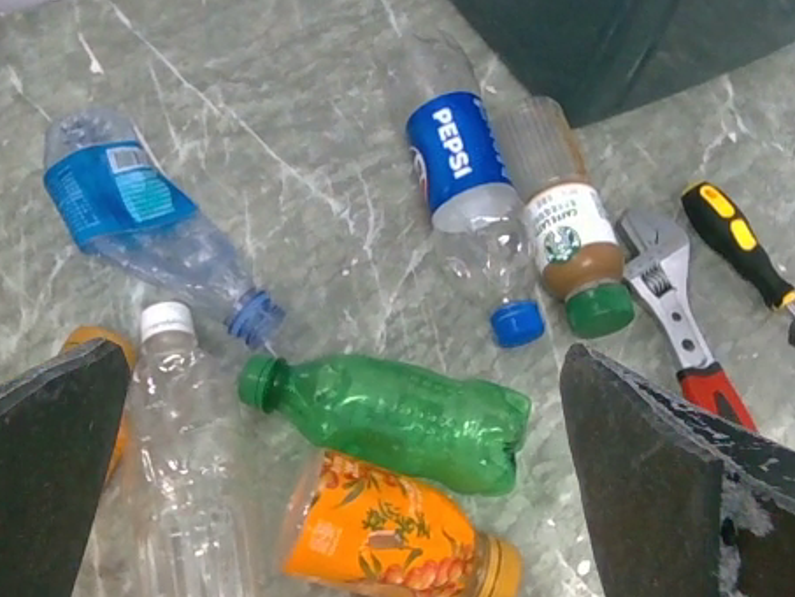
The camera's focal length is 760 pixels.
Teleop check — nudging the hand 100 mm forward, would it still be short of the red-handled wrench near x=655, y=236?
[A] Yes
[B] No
[A]
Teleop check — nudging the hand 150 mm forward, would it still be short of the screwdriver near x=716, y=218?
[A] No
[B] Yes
[B]
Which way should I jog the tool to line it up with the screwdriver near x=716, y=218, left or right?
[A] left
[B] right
[B]
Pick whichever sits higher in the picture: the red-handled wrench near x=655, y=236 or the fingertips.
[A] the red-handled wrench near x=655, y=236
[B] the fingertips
[A]
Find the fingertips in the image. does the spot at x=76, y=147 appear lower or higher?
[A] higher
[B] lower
[A]
